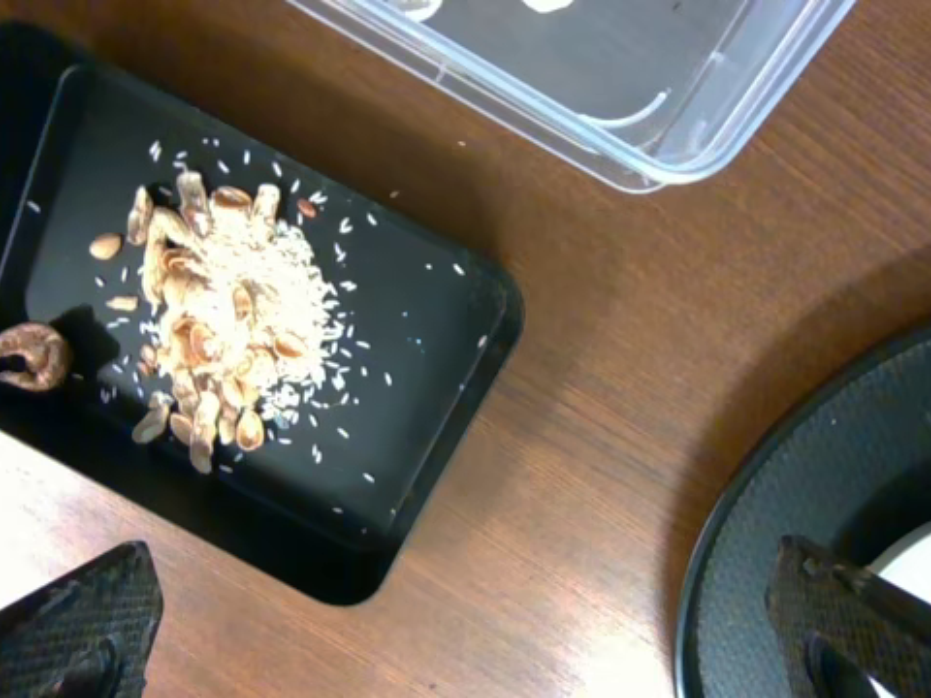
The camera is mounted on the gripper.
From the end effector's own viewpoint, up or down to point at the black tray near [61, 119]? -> Up
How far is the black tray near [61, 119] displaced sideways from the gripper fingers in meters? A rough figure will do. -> Left: 0.20 meters
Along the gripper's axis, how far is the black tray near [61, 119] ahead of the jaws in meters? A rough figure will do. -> Around 0.26 meters
